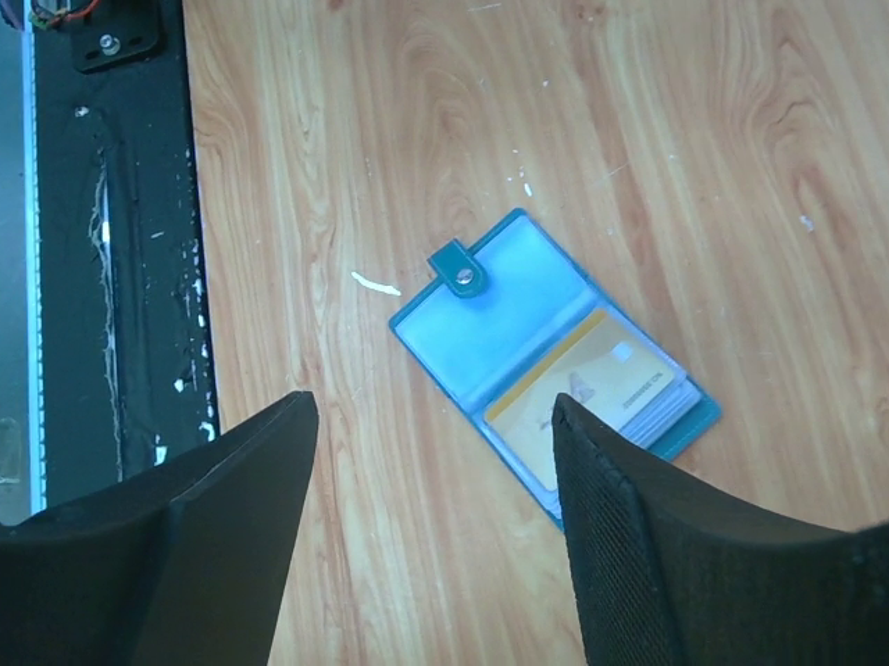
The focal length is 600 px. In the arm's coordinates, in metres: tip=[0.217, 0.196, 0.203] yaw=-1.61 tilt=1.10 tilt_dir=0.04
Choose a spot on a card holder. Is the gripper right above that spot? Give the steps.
Card holder: pixel (521, 297)
Where the gripper would land: (489, 439)
Error right in the image ≈ 0.019 m
Error up in the image ≈ 0.077 m
Image right, in the arm's axes = (cos(yaw), sin(yaw)) = (cos(-1.61), sin(-1.61)) = (-0.039, -0.999)
Image up, in the arm's axes = (-sin(yaw), cos(yaw)) = (0.999, -0.039)
Move = error right × image right + error up × image up = 0.019 × (-0.039, -0.999) + 0.077 × (0.999, -0.039) = (0.076, -0.022) m
Goal = tip + move = (0.217, 0.196) + (0.076, -0.022) = (0.293, 0.174) m
Length of the move = √(0.076² + (-0.022)²) = 0.079 m
Lined up (within 0.02 m)? 0.079 ≥ 0.02, so no
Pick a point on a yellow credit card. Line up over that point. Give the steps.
Yellow credit card: pixel (582, 382)
Where the gripper would land: (489, 439)
Error right in the image ≈ 0.049 m
Error up in the image ≈ 0.029 m
Image right, in the arm's axes = (cos(yaw), sin(yaw)) = (cos(-1.61), sin(-1.61)) = (-0.039, -0.999)
Image up, in the arm's axes = (-sin(yaw), cos(yaw)) = (0.999, -0.039)
Move = error right × image right + error up × image up = 0.049 × (-0.039, -0.999) + 0.029 × (0.999, -0.039) = (0.027, -0.050) m
Goal = tip + move = (0.217, 0.196) + (0.027, -0.050) = (0.244, 0.146) m
Length of the move = √(0.027² + (-0.050)²) = 0.057 m
Lined up already (within 0.02 m)? 0.057 ≥ 0.02, so no
